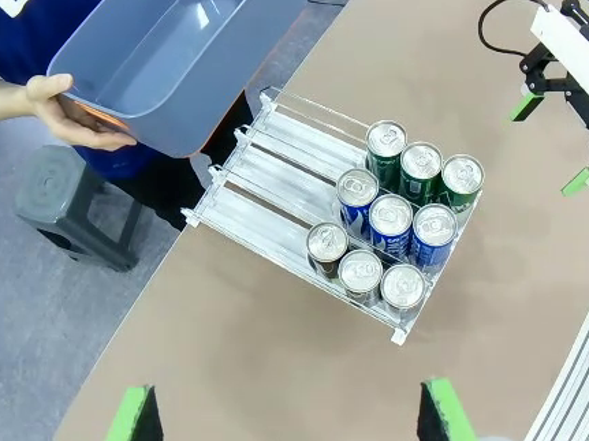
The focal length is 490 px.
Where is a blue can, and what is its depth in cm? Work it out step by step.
Location: (390, 210)
Opposite edges: (371, 228), (410, 228)
Span in pixels = 410 − 371 = 39 px
True span ≈ 4.6 cm
Depth = focal length × true span ÷ span in pixels = 490 × 4.6 ÷ 39 = 57.8 cm
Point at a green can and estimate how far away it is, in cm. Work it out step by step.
Location: (420, 159)
Opposite edges: (401, 173), (438, 175)
Span in pixels = √((438 − 401)² + (175 − 173)²) = 37 px
True span ≈ 4.5 cm
Depth = focal length × true span ÷ span in pixels = 490 × 4.5 ÷ 37 = 59.6 cm
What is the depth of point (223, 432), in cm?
66.2
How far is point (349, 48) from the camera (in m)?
0.814
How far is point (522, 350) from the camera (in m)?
0.616
